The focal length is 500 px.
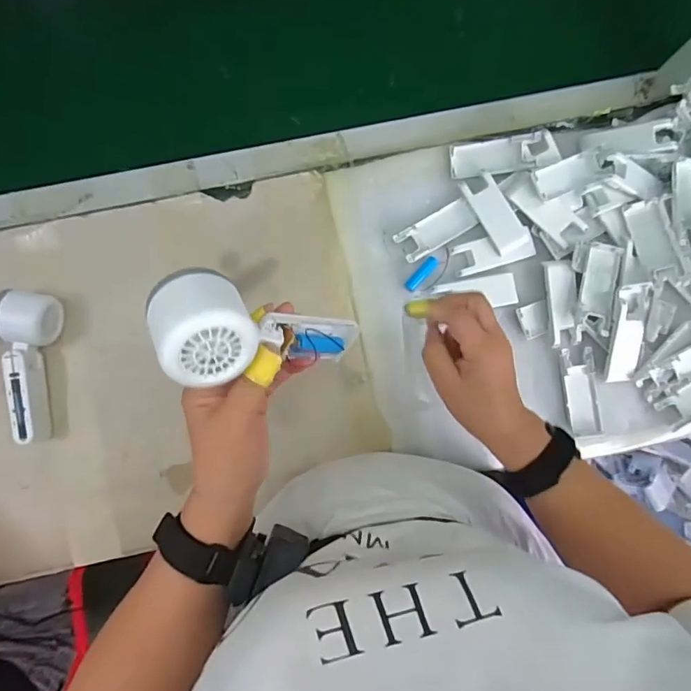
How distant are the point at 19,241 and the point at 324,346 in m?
0.43

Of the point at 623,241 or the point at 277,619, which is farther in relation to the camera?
the point at 623,241

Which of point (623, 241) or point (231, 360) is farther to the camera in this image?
point (623, 241)

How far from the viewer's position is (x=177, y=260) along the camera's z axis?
60.7 cm

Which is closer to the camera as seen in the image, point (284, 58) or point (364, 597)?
point (364, 597)

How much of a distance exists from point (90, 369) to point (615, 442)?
0.63m

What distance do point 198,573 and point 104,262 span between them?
16.04 inches

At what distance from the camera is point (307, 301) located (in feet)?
2.00

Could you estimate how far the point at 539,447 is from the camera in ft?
1.33

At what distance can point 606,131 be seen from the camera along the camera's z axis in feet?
1.97

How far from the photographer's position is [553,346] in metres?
0.60

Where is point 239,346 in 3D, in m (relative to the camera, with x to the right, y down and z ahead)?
(-0.064, 0.000, 0.307)

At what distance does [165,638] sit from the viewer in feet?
1.07

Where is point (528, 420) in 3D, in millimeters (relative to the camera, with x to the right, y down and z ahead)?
(153, 62, 419)

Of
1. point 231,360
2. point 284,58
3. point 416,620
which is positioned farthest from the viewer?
point 284,58

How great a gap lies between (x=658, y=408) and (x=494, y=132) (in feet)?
1.28

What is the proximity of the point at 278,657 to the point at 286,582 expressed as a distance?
0.04 metres

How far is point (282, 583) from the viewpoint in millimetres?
278

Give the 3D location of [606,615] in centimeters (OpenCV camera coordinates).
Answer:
(12.4, 12.8, 24.2)

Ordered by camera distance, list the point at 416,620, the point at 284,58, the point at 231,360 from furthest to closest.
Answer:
the point at 284,58, the point at 231,360, the point at 416,620

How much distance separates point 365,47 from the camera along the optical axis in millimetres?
616

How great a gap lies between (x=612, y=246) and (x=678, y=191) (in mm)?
98

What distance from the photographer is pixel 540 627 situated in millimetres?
233
